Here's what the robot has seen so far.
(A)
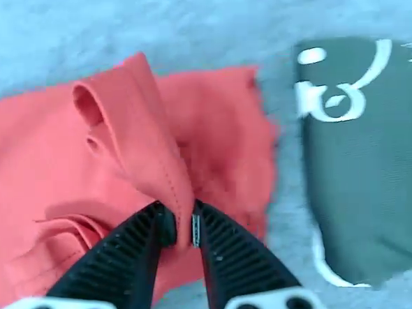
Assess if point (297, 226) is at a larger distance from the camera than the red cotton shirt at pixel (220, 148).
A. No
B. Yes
B
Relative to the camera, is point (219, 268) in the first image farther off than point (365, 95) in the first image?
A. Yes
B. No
B
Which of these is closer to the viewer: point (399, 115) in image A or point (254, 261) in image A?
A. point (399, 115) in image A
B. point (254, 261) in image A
B
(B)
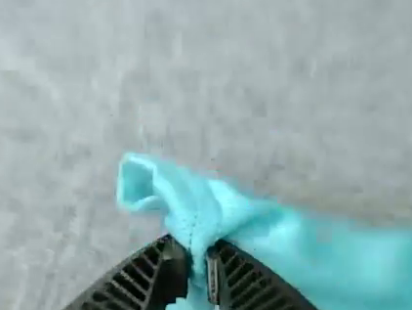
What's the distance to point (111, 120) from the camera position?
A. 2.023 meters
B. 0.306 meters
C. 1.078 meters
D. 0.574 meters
B
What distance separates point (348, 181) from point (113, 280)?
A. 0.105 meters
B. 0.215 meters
B
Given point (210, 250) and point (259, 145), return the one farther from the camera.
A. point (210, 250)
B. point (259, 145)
B
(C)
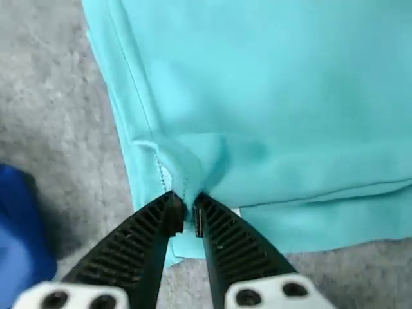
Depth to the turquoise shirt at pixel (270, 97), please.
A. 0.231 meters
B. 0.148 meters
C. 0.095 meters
B
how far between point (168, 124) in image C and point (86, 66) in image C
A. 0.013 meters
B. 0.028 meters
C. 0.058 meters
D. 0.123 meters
C
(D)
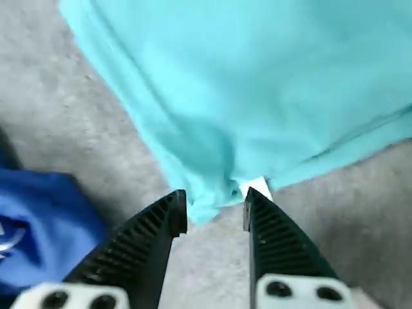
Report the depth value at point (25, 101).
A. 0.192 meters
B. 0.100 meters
A
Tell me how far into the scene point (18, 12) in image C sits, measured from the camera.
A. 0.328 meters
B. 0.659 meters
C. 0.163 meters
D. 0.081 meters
C
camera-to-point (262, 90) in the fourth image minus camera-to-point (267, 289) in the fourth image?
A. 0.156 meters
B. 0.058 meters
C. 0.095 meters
C
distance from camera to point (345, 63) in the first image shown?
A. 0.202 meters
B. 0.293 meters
A
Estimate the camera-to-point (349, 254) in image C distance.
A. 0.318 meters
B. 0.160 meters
B
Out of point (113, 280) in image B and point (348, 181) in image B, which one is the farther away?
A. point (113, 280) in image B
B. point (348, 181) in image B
B
